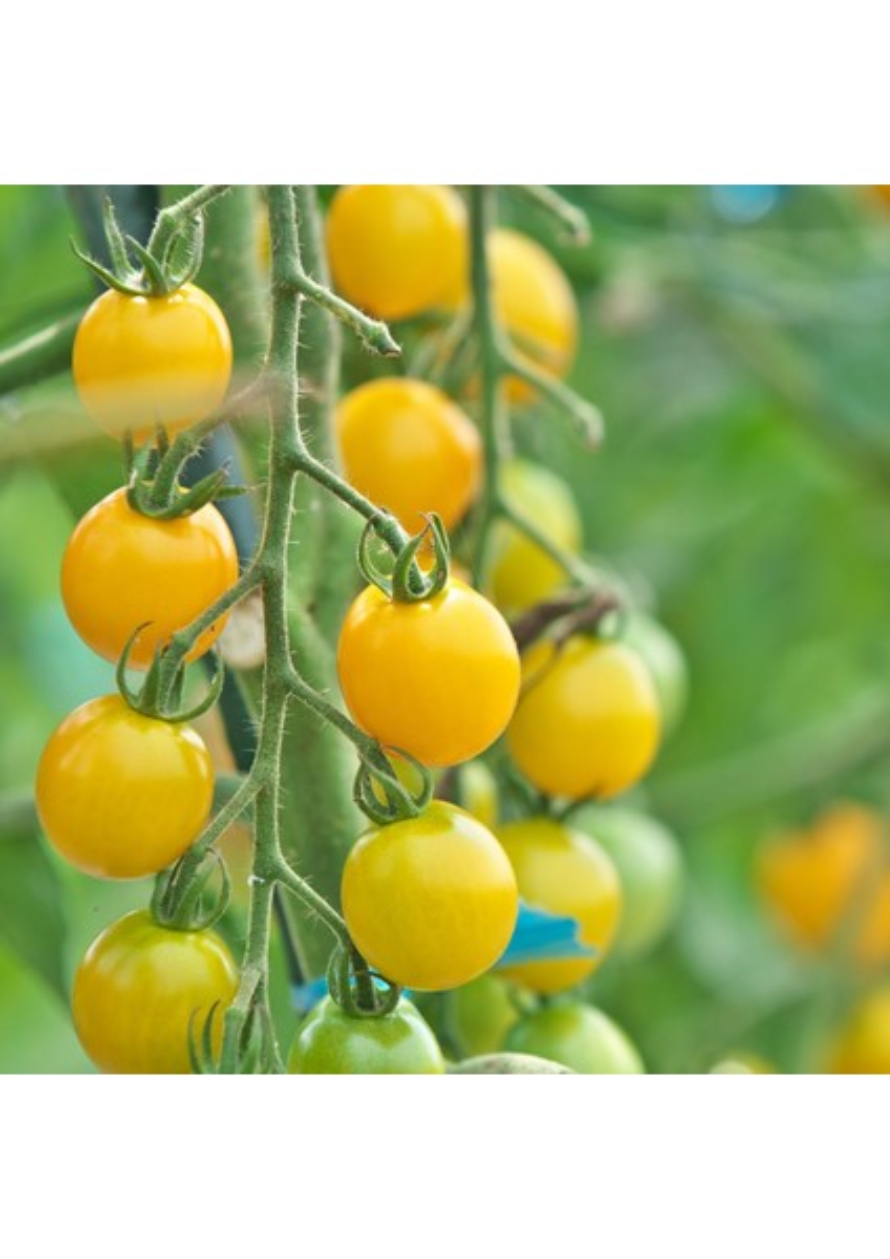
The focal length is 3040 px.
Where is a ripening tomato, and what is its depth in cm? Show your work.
Location: (122, 790)
Opposite edges: (59, 727), (183, 850)
Apparent size = sqrt((183 - 59)**2 + (850 - 727)**2) = 175 px
Actual size ~ 2.8 cm
Depth = focal length * actual size / apparent size = 3040 * 2.8 / 175 = 48.6 cm
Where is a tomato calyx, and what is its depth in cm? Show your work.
Location: (145, 261)
Opposite edges: (82, 261), (202, 254)
Apparent size = sqrt((202 - 82)**2 + (261 - 254)**2) = 120 px
Actual size ~ 1.9 cm
Depth = focal length * actual size / apparent size = 3040 * 1.9 / 120 = 48.1 cm
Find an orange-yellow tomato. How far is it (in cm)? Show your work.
Location: (431, 899)
Opposite edges: (425, 811), (437, 991)
Apparent size = sqrt((437 - 425)**2 + (991 - 811)**2) = 180 px
Actual size ~ 2.9 cm
Depth = focal length * actual size / apparent size = 3040 * 2.9 / 180 = 49.0 cm
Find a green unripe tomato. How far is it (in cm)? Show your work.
Location: (364, 1043)
Opposite edges: (294, 1041), (437, 1046)
Apparent size = sqrt((437 - 294)**2 + (1046 - 1041)**2) = 143 px
Actual size ~ 2.3 cm
Depth = focal length * actual size / apparent size = 3040 * 2.3 / 143 = 48.9 cm
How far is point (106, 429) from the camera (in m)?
0.503
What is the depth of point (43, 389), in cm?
53.8
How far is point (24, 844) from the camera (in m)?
0.546
